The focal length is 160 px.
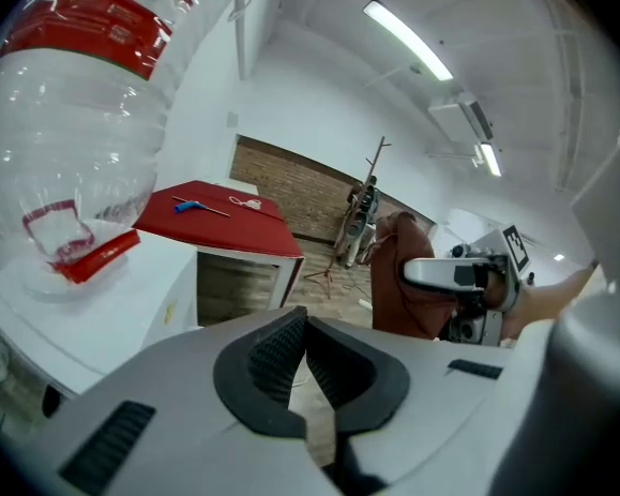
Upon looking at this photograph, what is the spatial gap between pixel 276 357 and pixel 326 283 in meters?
1.910

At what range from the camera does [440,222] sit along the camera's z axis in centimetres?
378.6

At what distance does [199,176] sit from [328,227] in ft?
7.676

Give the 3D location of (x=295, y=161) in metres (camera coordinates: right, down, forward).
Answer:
(-0.233, -1.381, 2.353)

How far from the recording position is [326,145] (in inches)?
88.80

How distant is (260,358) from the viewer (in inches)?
2.57

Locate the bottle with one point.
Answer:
(69, 107)

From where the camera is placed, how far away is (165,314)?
15.6cm

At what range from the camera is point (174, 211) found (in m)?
0.541

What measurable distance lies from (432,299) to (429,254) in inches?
1.95

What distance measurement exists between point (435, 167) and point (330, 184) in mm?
2669

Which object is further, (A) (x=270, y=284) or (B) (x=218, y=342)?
(A) (x=270, y=284)

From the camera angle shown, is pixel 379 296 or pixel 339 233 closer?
pixel 379 296

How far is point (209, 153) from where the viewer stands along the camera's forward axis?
1.331 m

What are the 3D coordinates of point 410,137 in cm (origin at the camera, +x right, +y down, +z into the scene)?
(200.4, -213.7, 248.6)

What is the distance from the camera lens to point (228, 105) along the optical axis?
133.3 cm

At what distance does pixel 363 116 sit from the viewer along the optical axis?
6.984 feet

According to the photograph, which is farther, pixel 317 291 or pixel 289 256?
pixel 317 291
